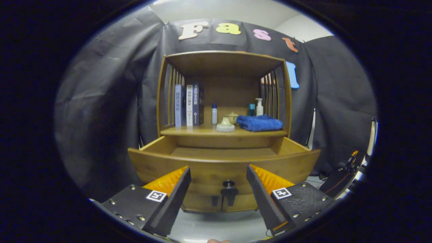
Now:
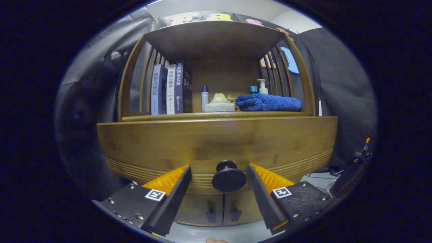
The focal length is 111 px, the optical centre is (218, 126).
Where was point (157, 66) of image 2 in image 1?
[178, 87]
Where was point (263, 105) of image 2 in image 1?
[252, 128]
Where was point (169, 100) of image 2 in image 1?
[189, 115]
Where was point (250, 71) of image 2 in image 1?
[252, 87]
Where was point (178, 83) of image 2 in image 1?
[195, 103]
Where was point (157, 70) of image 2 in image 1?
[178, 90]
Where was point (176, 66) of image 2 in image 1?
[193, 87]
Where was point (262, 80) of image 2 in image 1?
[259, 99]
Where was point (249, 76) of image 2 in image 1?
[251, 91]
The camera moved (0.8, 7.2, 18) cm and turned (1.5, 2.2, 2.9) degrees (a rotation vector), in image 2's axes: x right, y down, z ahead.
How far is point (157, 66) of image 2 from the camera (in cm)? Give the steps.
Same point in image 1: (178, 87)
Lens distortion: too large to triangulate
Estimated depth ~ 34.5 cm
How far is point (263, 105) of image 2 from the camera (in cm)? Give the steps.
Same point in image 1: (252, 128)
Lens distortion: too large to triangulate
Estimated depth ~ 25.2 cm
